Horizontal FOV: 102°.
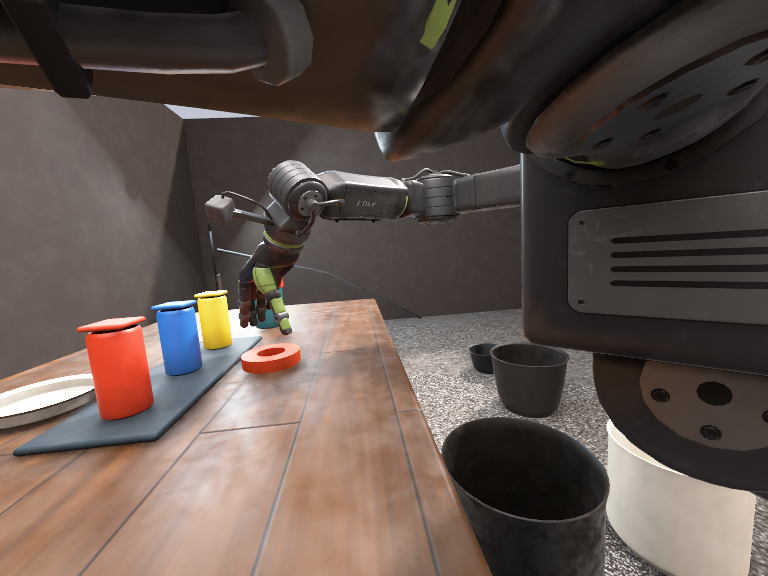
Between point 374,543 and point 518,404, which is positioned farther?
point 518,404

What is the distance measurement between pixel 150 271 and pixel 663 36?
3571 mm

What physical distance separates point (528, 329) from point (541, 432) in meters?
0.864

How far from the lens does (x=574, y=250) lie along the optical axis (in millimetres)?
189

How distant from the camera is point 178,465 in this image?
26.9cm

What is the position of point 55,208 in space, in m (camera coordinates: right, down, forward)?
(-2.093, -0.506, 2.000)

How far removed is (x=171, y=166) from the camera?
3355 millimetres

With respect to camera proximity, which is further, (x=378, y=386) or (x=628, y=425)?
(x=378, y=386)

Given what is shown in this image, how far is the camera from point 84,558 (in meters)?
0.189

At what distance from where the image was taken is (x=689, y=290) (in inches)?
6.29

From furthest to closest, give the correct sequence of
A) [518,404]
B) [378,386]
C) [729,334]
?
[518,404] → [378,386] → [729,334]

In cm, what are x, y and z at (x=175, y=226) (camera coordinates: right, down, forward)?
(-222.0, -65.5, 334.3)

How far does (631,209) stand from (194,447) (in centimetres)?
38.5

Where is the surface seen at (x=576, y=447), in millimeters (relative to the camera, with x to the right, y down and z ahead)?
(502, 416, 819)

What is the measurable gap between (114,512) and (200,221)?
4.250 metres

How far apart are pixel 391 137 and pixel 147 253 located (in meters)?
3.508

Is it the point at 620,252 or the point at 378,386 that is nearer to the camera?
the point at 620,252

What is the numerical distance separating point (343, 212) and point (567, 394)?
6.562 feet

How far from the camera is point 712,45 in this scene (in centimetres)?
7.4

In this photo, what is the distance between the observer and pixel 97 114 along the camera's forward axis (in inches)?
94.51

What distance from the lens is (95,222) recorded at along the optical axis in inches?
90.71

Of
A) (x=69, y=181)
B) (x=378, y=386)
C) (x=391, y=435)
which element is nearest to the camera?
(x=391, y=435)

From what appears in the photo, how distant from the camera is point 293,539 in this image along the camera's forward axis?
0.192m
